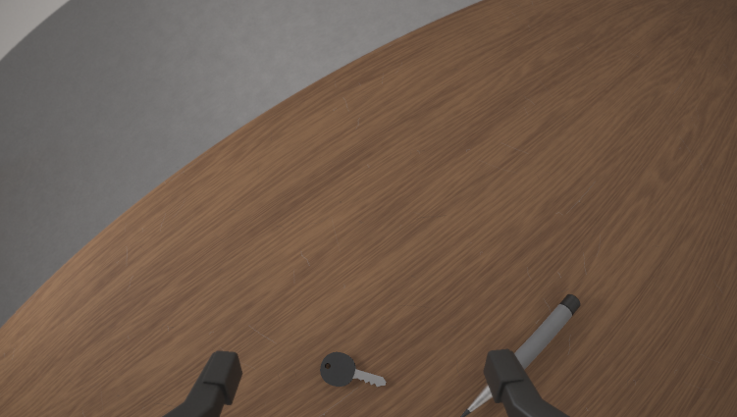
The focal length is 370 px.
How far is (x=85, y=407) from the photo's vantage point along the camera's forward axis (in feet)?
0.734

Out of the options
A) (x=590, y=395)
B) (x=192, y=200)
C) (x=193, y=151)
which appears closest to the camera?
(x=590, y=395)

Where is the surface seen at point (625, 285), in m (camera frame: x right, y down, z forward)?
(0.196, 0.058, 0.232)

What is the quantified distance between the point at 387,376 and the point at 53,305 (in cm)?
33.7

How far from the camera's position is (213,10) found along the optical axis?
66.71 inches

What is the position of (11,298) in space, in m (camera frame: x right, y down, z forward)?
(-1.489, 0.363, 1.000)

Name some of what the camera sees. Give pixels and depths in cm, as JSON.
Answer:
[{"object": "marker", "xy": [534, 343], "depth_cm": 21.2}, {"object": "key", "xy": [345, 371], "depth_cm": 22.7}]

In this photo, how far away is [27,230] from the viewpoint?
1.152 m

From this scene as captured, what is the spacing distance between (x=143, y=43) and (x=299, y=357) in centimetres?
212.2

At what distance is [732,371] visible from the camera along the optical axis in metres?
0.178

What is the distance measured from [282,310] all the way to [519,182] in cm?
20.9

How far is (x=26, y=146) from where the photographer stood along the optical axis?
1.439 meters

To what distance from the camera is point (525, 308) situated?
236 millimetres

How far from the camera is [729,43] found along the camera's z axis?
0.365 meters

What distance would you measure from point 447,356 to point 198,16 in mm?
2100

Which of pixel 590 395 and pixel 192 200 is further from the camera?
pixel 192 200

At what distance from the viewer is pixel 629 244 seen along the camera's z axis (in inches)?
9.67
